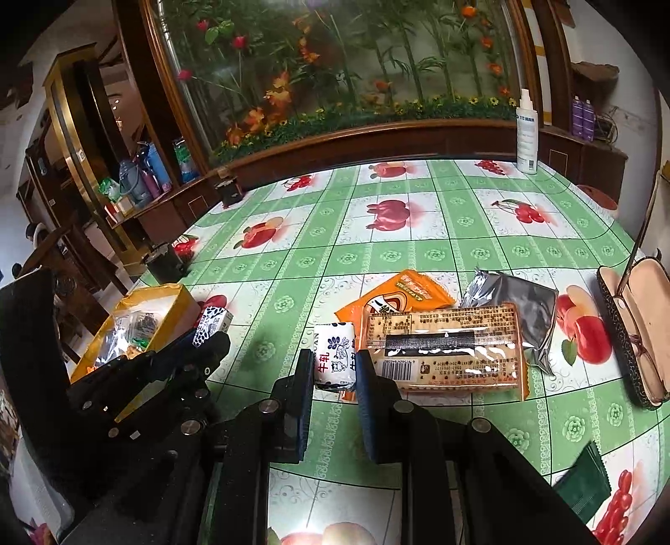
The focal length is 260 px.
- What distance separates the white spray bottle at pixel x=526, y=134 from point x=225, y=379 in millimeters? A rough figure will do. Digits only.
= 600
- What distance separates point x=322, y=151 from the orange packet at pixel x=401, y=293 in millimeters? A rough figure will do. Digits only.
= 1094
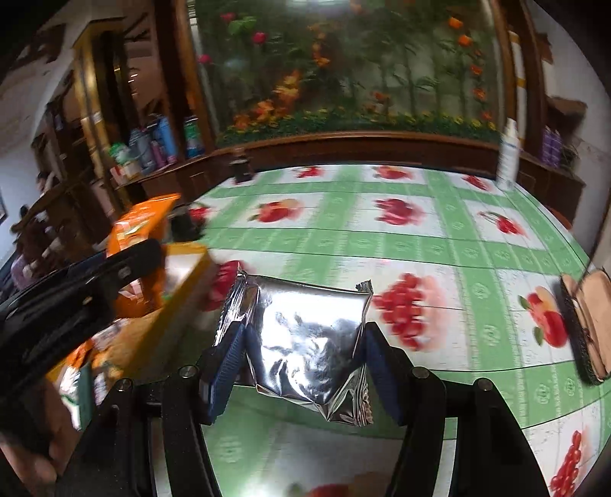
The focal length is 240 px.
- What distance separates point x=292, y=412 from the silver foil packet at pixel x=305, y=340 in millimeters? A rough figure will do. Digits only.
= 92
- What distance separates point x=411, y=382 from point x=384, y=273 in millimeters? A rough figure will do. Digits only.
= 189
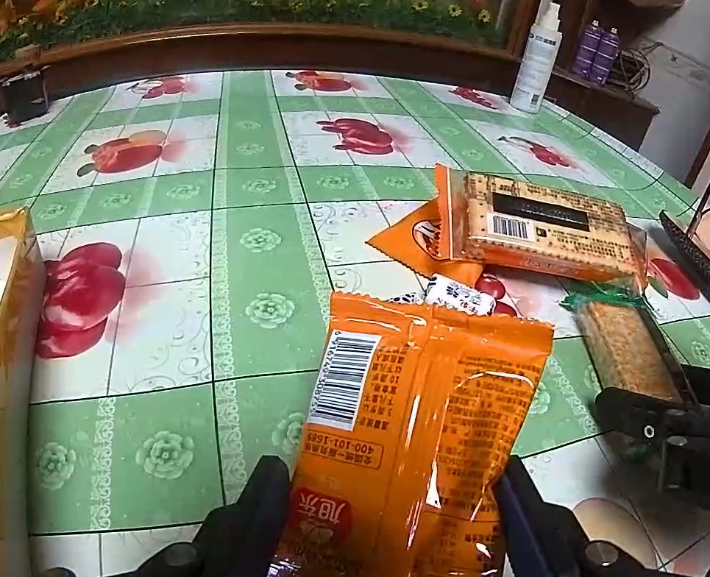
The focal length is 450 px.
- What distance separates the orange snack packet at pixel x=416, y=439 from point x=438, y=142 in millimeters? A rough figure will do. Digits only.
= 362
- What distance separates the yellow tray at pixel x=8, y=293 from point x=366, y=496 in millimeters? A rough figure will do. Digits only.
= 154
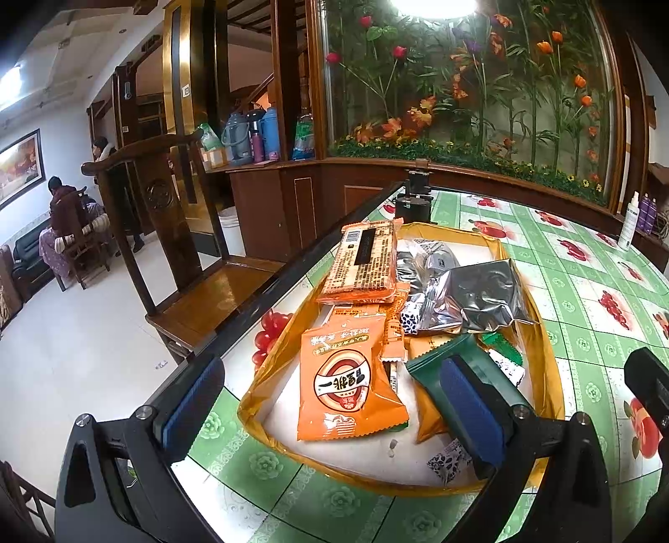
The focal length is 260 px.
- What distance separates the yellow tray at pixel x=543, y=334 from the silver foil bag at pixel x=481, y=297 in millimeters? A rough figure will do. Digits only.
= 63
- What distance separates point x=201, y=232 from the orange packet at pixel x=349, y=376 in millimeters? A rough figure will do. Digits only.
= 2216
